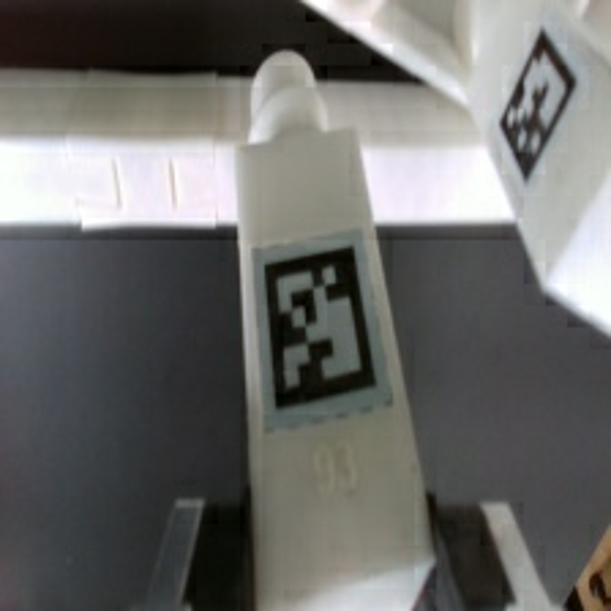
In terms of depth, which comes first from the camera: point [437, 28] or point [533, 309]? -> Point [437, 28], it seems.
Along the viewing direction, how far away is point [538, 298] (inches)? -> I'd say 9.9 inches.
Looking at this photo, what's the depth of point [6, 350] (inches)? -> That's 8.7 inches.
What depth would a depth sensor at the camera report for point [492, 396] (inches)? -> Close to 11.1 inches.
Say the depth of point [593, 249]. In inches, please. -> Estimated at 4.6 inches.
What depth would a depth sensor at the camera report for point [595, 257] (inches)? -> Point [595, 257] sits about 4.7 inches away.
